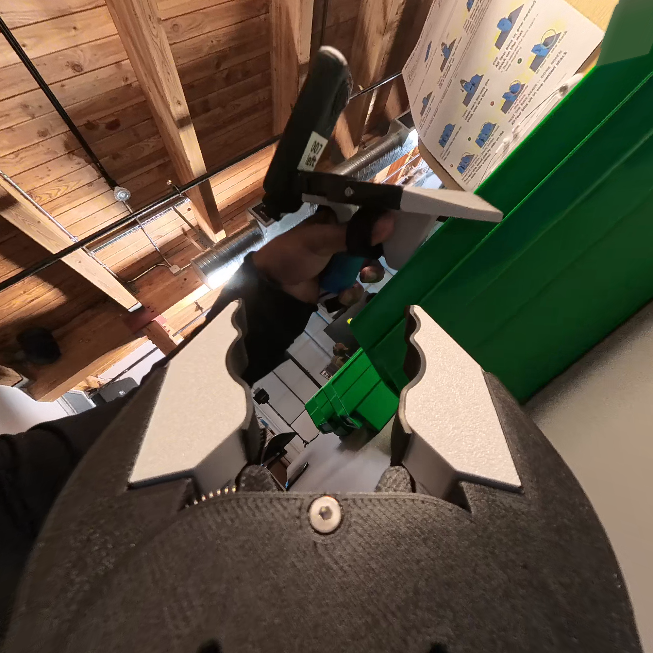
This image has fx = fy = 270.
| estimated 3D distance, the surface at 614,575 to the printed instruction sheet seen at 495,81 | 27 inches. |
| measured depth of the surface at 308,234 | 9 inches. |
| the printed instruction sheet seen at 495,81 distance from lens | 19 inches. |
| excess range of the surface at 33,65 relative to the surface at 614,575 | 59 inches. |
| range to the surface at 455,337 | 8 inches. |
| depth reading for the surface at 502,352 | 8 inches. |
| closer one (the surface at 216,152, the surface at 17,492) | The surface at 17,492. |
